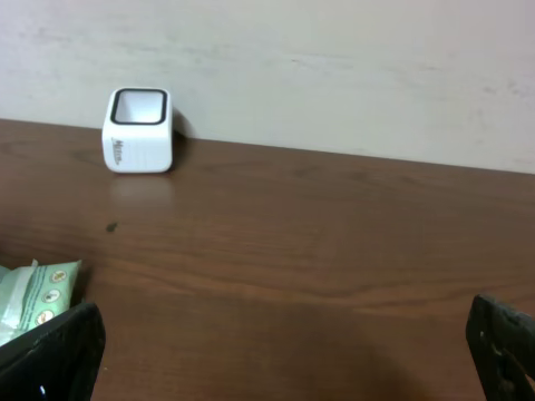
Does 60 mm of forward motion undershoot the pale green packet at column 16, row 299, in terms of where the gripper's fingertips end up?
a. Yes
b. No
a.

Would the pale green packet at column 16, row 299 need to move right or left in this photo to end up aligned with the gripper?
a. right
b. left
a.

